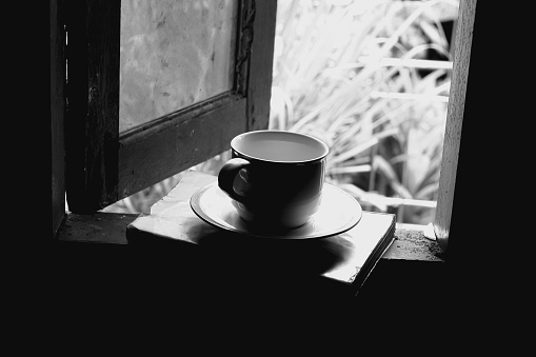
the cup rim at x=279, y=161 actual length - 9 cm
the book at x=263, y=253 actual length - 22 cm
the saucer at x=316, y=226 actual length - 15 cm
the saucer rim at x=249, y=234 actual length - 15 cm
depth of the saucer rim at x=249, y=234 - 101 cm
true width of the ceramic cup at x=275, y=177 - 8 cm
